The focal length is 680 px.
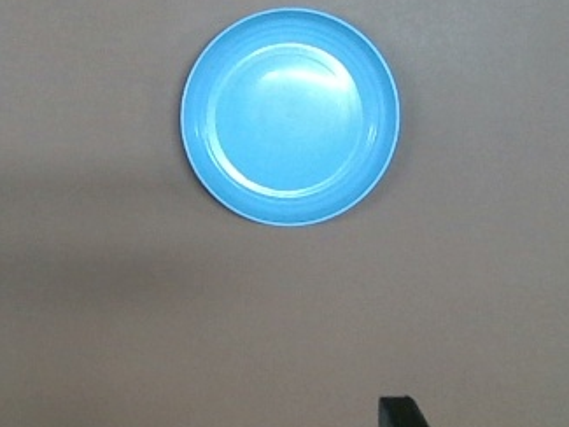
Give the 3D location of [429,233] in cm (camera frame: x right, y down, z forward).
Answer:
(13.6, 1.8, 65.8)

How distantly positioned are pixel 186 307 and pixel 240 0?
0.970 feet

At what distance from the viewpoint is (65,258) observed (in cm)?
64.7

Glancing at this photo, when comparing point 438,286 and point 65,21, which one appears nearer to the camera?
point 65,21

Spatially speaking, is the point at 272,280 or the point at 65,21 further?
the point at 272,280

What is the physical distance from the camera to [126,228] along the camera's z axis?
64.4 cm

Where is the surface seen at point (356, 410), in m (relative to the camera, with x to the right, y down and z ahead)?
(0.069, 0.192, 0.688)

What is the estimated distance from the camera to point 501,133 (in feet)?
2.111

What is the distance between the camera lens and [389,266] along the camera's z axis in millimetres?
663

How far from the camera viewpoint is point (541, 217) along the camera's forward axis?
66.0cm

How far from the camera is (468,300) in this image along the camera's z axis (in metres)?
0.672

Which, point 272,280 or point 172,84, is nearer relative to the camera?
point 172,84

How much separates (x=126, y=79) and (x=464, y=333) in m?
0.404

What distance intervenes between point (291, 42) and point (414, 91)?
12.2 centimetres

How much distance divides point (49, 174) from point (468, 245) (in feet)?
1.325

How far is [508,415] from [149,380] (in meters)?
0.353

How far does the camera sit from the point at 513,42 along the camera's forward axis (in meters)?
0.628

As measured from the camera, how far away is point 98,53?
2.006ft

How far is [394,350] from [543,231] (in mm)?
180

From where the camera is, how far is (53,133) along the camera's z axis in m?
0.624

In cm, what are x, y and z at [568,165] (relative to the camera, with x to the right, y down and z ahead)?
(26.2, -4.6, 65.1)
